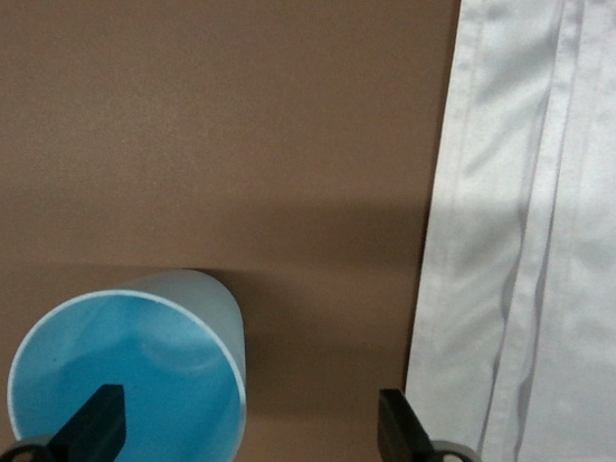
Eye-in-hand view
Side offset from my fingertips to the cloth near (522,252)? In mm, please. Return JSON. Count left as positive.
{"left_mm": -126}
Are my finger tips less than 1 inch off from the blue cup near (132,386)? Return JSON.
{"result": false}
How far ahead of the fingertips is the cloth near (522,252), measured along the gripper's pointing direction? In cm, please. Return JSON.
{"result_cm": 4.7}
